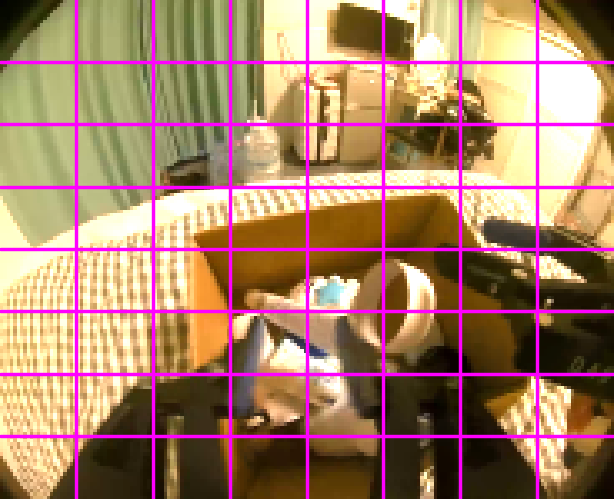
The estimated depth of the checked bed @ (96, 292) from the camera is 8.9 inches.
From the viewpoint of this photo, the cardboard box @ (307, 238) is 7.5 inches away.
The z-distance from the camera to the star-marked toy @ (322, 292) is 8.0 inches.
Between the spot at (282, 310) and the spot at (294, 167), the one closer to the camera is the spot at (282, 310).
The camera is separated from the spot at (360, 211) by 7.1 inches.
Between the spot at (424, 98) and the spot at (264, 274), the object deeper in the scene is the spot at (424, 98).
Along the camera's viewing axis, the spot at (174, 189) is 58.9 inches out.
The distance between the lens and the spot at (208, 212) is 12.4 inches.
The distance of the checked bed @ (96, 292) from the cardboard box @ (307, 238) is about 11.2 inches.
